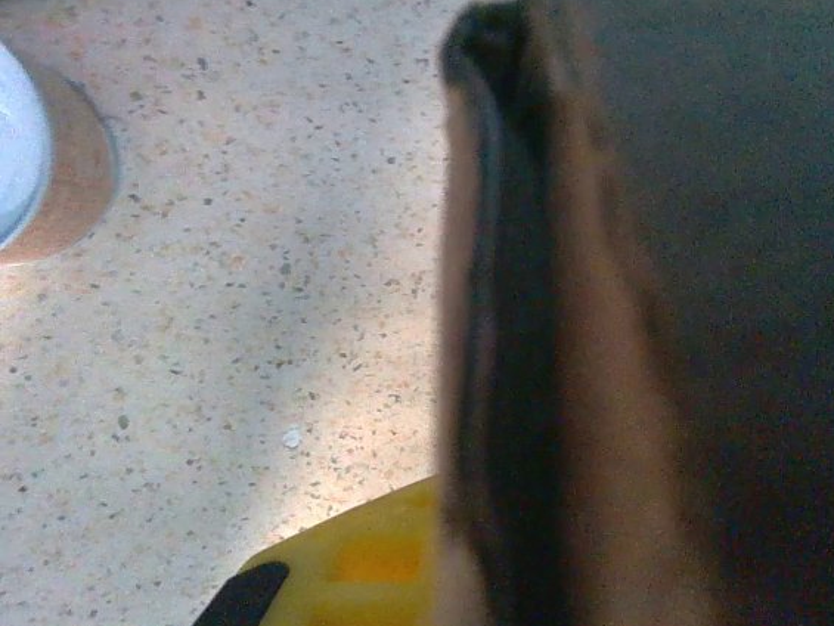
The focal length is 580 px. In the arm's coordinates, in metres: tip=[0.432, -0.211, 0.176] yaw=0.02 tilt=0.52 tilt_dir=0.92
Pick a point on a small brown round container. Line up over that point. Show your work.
Small brown round container: at (45, 161)
Spot straight below the gripper: (355, 347)
Offset right in the picture: about -0.091 m
Offset up in the picture: about 0.065 m
Picture right, in the arm's axes = (cos(yaw), sin(yaw)) = (cos(0.02), sin(0.02)) = (1.000, 0.020)
Picture up, in the arm's axes = (-sin(yaw), cos(yaw)) = (-0.020, 1.000)
Move = offset right * picture right + offset up * picture up = -0.091 * (1.000, 0.020) + 0.065 * (-0.020, 1.000) = (-0.092, 0.063) m
Goal = tip + move = (0.432, -0.211) + (-0.092, 0.063) = (0.340, -0.148) m
Length of the move = sqrt((-0.092)^2 + 0.063^2) = 0.112 m
Lined up to begin with (within 0.02 m)? 0.112 >= 0.02, so no
